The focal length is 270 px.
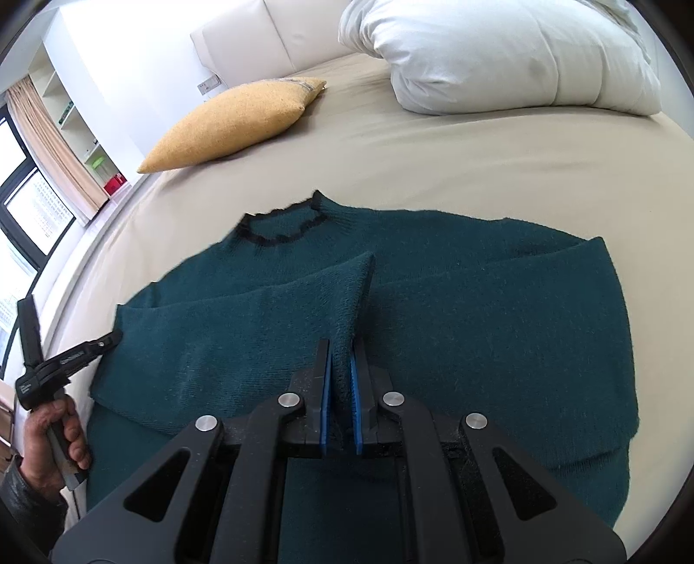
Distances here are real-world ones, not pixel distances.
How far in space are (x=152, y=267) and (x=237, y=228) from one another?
0.205 m

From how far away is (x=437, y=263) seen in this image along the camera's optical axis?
0.185 meters

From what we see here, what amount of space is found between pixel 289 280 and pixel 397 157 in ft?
0.683

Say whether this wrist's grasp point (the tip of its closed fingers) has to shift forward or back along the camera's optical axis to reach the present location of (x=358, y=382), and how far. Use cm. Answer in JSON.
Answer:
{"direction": "back", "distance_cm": 4.0}

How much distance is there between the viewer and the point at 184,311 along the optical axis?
23.3 centimetres

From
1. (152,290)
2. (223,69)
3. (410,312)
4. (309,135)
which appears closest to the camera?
(410,312)

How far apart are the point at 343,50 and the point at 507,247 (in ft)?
4.938

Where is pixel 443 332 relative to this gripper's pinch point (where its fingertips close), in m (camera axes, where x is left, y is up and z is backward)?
(-0.063, 0.005, -0.024)

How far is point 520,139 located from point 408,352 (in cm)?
31.4

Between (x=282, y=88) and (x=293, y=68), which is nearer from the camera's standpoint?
(x=282, y=88)

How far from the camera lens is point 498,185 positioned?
22.1 centimetres

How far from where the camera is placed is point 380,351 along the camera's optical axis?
0.159m

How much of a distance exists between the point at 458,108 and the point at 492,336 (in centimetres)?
33.8

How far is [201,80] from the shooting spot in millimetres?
1214

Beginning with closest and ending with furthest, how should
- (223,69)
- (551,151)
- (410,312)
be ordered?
(410,312) → (551,151) → (223,69)

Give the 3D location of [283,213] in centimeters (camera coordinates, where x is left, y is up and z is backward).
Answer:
(6.0, 7.2, -28.0)

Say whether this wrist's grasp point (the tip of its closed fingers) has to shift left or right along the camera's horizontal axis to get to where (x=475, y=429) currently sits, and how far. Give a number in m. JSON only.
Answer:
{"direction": "right", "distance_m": 0.039}

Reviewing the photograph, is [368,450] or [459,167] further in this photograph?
[459,167]

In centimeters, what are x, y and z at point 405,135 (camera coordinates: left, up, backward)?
(-9.6, 20.9, -33.7)

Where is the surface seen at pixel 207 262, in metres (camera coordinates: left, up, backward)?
(0.156, 0.021, -0.288)

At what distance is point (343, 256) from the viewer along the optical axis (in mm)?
218

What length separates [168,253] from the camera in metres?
0.367

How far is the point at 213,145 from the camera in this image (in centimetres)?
46.3

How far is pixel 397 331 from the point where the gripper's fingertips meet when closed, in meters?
0.050

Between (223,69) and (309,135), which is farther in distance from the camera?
(223,69)

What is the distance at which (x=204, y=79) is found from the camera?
1.211m

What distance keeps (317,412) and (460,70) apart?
400 millimetres
